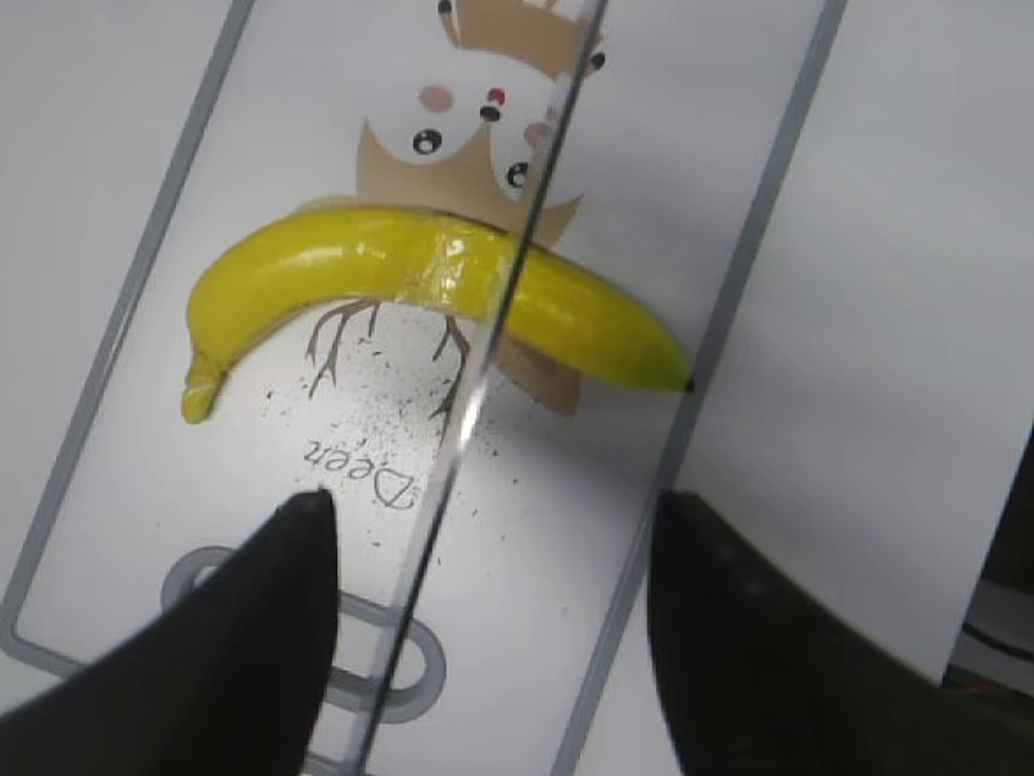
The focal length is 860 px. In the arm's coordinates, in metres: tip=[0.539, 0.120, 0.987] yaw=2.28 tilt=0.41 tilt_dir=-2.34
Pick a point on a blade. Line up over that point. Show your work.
Blade: pixel (473, 384)
Where the gripper would land: (505, 443)
Offset right in the picture ≈ -0.012 m
Offset up in the picture ≈ 0.022 m
Picture right, in the arm's axes = (cos(yaw), sin(yaw)) = (cos(2.28), sin(2.28)) = (-0.651, 0.759)
Picture up, in the arm's axes = (-sin(yaw), cos(yaw)) = (-0.759, -0.651)
Move = offset right * picture right + offset up * picture up = -0.012 * (-0.651, 0.759) + 0.022 * (-0.759, -0.651) = (-0.009, -0.023) m
Target = tip + move = (0.539, 0.120) + (-0.009, -0.023) = (0.530, 0.097) m
Length of the move = sqrt((-0.009)^2 + (-0.023)^2) = 0.025 m
Lined up before the move (within 0.02 m)? 0.025 >= 0.02, so no
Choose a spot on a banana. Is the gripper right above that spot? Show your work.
Banana: pixel (422, 257)
Where the gripper would land: (505, 443)
Offset right in the picture ≈ -0.028 m
Offset up in the picture ≈ 0.066 m
Picture right, in the arm's axes = (cos(yaw), sin(yaw)) = (cos(2.28), sin(2.28)) = (-0.651, 0.759)
Picture up, in the arm's axes = (-sin(yaw), cos(yaw)) = (-0.759, -0.651)
Move = offset right * picture right + offset up * picture up = -0.028 * (-0.651, 0.759) + 0.066 * (-0.759, -0.651) = (-0.032, -0.064) m
Target = tip + move = (0.539, 0.120) + (-0.032, -0.064) = (0.507, 0.056) m
Length of the move = sqrt((-0.032)^2 + (-0.064)^2) = 0.072 m
Lined up (within 0.02 m)? 0.072 >= 0.02, so no
